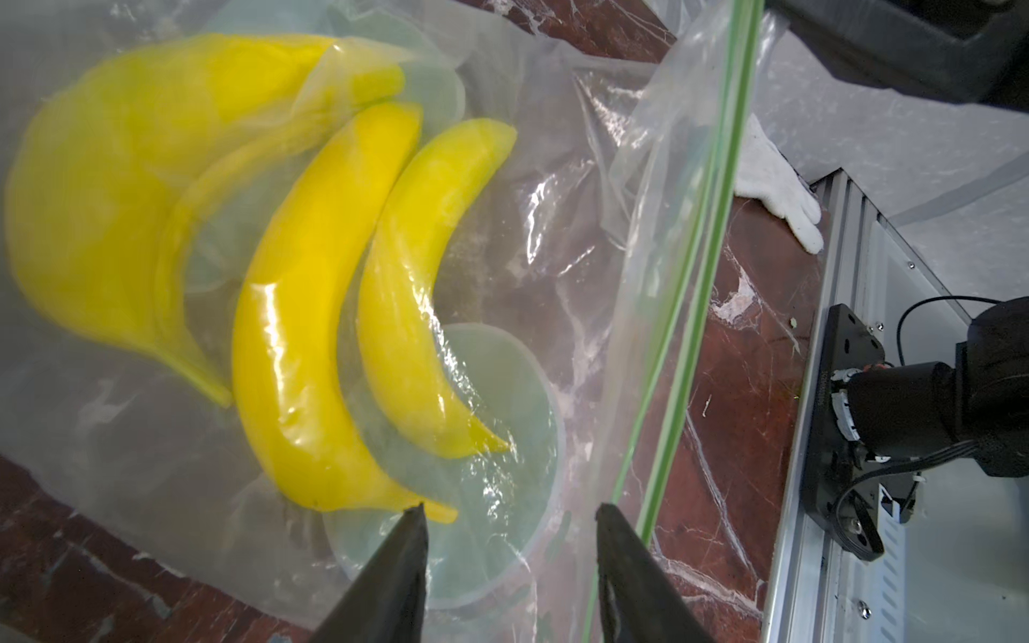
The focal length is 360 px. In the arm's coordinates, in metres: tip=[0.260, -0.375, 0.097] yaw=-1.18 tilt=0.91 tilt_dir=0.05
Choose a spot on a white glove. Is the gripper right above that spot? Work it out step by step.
White glove: pixel (780, 189)
Going straight down, the gripper lands at: (443, 499)
Offset right in the picture ≈ 0.313 m
Offset up in the picture ≈ 0.251 m
Picture right, in the arm's axes = (cos(yaw), sin(yaw)) = (cos(-1.18), sin(-1.18)) = (0.381, -0.925)
Picture up, in the arm's axes = (-sin(yaw), cos(yaw)) = (0.925, 0.381)
Move = offset right × picture right + offset up × picture up = 0.313 × (0.381, -0.925) + 0.251 × (0.925, 0.381) = (0.351, -0.194) m
Goal = tip + move = (0.260, -0.375) + (0.351, -0.194) = (0.611, -0.569) m
Length of the move = √(0.351² + (-0.194)²) = 0.401 m
Lined up (within 0.02 m)? 0.401 ≥ 0.02, so no
